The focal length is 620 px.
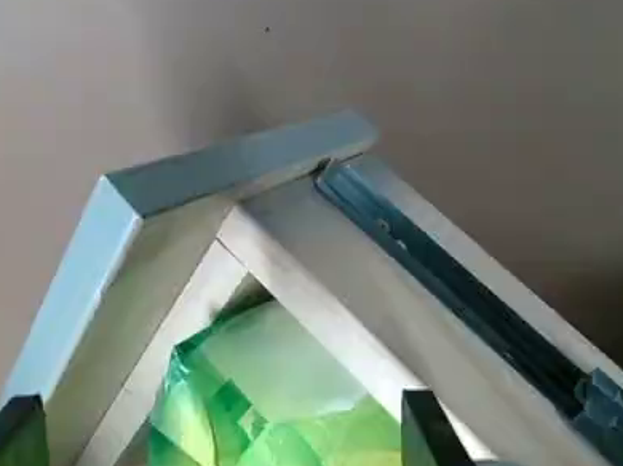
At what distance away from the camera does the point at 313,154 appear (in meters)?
0.21

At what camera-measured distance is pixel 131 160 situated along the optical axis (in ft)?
1.76

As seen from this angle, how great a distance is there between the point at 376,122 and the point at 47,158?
0.34m

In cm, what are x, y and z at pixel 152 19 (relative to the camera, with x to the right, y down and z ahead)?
(-12.9, -17.3, 48.2)

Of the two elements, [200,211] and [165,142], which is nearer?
[200,211]

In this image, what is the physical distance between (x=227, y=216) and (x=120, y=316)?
0.139ft

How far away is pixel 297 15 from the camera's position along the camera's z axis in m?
0.42

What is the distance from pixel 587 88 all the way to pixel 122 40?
357 mm

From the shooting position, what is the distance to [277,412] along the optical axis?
0.19 m

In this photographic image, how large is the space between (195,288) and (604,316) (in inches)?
11.61

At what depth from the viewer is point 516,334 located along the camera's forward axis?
0.682 ft

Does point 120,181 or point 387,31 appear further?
point 387,31

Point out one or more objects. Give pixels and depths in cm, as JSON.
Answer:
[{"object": "tissue", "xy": [262, 434], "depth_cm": 18.7}]

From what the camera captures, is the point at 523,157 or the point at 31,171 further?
the point at 31,171

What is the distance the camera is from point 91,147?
555 millimetres

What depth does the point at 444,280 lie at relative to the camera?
0.21 m

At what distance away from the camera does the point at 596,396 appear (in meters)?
0.20

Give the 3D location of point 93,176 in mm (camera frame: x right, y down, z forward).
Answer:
(-205, -53, 565)
